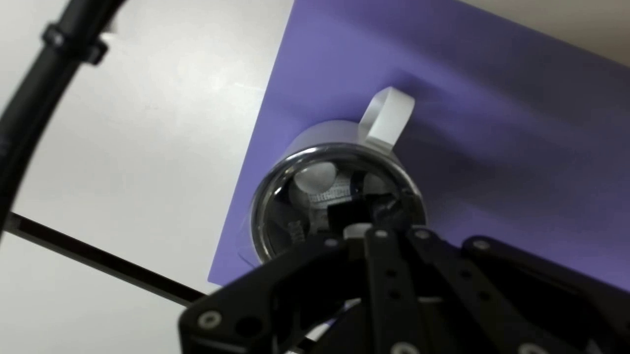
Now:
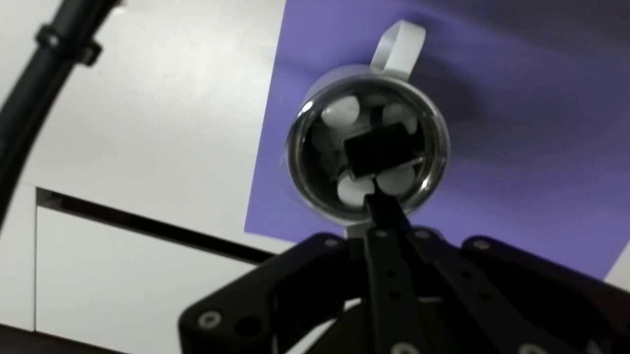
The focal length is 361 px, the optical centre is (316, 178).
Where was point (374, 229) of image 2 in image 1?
on the gripper
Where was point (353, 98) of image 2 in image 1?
[331, 165]
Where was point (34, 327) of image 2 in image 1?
out of view
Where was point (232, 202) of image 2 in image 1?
[200, 245]
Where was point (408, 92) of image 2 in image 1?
[389, 166]
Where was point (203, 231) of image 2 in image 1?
[166, 272]
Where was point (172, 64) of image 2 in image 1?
[155, 96]
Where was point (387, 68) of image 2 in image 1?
[370, 135]
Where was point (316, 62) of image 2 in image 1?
[304, 112]
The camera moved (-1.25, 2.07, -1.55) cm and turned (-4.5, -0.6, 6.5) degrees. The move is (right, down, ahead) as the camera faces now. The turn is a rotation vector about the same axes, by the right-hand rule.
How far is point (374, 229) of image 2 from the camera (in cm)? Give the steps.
Same point in image 1: it moves with the camera, so can't triangulate
Estimated depth ~ 13.2 cm
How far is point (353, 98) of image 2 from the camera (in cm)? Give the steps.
Same point in image 1: (331, 165)
Lens distortion: small
Corrected for the turn = (331, 165) rotated by (4.5, 0.6, -6.5) degrees = (332, 135)
Disparity in y = 135 - 98 = 37 px
Pixels from centre = 135 - 178 = -43 px
Depth = (focal length * move down - pixels from centre * move ahead) / disparity = (361 * 2.07 - (-43) * (-1.55)) / 37 = (747.27 - 66.65) / 37 = 680.62 / 37 = 18.4 cm
